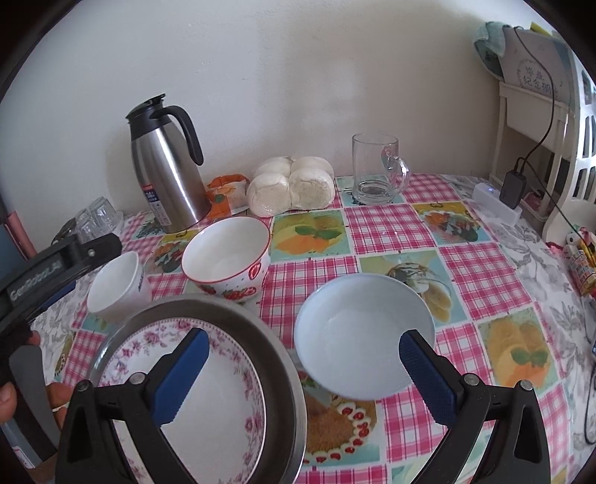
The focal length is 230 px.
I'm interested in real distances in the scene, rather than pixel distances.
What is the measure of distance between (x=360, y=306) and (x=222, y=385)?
0.475ft

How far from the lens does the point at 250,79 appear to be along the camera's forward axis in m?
0.36

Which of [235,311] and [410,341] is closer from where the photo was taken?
[410,341]

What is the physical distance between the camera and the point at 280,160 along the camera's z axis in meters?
0.40

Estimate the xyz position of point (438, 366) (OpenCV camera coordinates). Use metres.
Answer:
(0.053, 0.040, 0.071)

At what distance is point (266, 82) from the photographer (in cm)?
36.5

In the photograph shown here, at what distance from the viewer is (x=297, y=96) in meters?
0.39

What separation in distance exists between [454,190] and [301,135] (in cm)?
35.1

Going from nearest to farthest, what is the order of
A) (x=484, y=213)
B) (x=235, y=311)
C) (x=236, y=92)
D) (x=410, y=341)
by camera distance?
(x=410, y=341) < (x=235, y=311) < (x=484, y=213) < (x=236, y=92)

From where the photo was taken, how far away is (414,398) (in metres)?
0.16

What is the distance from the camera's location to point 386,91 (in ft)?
1.21

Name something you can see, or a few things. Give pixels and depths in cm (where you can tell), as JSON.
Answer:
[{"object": "floral plate", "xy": [208, 379], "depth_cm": 17.7}, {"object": "glass mug", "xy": [376, 175]}, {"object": "steel basin", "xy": [275, 357], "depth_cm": 16.1}, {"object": "steel thermos jug", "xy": [167, 167], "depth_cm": 34.0}, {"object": "checked counter", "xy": [465, 261], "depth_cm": 26.1}]

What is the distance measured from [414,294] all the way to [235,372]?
0.17 m

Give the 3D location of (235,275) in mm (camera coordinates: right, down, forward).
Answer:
(-66, 13, 220)

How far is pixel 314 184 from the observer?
0.35m

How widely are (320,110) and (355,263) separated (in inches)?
13.89

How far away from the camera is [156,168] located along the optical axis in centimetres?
33.0

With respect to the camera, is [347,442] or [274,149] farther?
[274,149]
